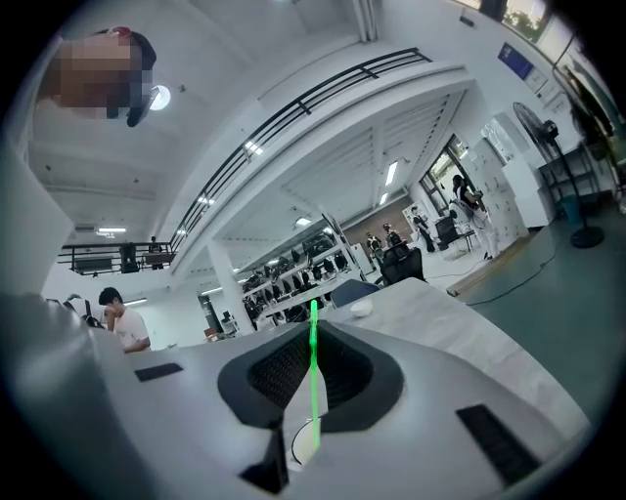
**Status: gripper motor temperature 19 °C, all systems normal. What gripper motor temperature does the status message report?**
19 °C

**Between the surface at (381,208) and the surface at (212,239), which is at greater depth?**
The surface at (381,208)

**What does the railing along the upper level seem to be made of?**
It seems to be made of dark-painted metal.

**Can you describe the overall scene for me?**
This is a wide, fisheye view of a bright, white-walled indoor space with an upper level above. Several people are around the room, along with chairs, shelving and a standing fan on the right. Dark gripper fingers fill the lower middle, near a pale tabletop.

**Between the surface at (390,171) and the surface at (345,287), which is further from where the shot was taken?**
The surface at (390,171)

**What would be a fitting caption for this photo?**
A fisheye view from a gripper looks out over a busy indoor workspace with a mezzanine.

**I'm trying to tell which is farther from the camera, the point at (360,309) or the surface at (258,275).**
The surface at (258,275)

